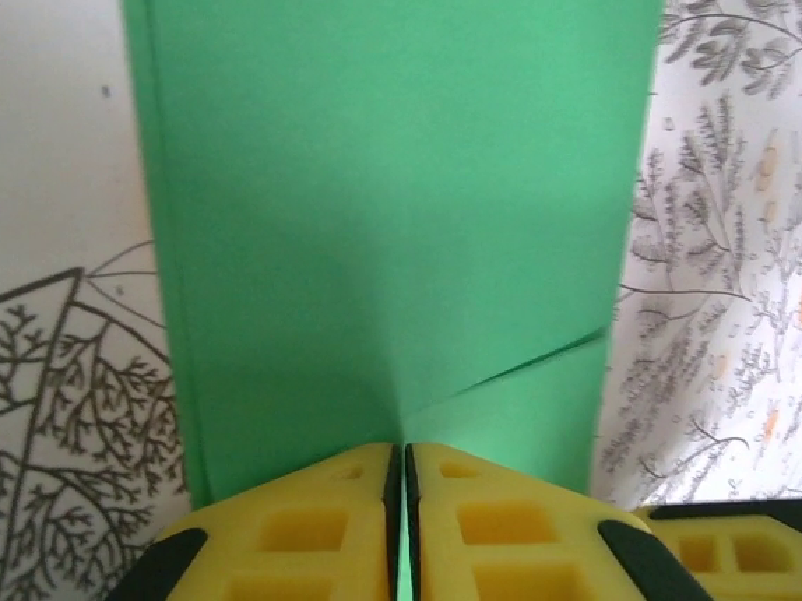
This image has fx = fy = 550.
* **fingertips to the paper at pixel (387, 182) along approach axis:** 0.7 cm
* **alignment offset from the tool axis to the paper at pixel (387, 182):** 0.2 cm left, then 4.8 cm up
